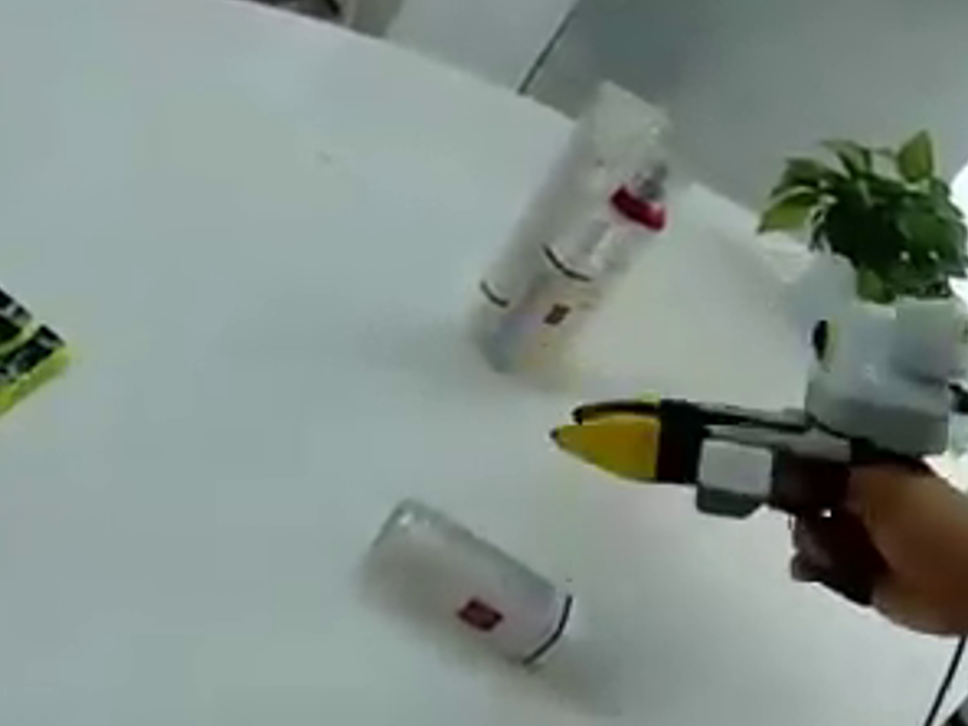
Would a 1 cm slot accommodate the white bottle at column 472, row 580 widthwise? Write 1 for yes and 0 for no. 0
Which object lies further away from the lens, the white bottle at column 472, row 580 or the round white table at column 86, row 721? white bottle
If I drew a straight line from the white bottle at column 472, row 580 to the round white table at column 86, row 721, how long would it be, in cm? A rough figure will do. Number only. 15
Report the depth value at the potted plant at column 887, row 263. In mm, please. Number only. 901
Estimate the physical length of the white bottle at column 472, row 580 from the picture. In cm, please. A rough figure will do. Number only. 8
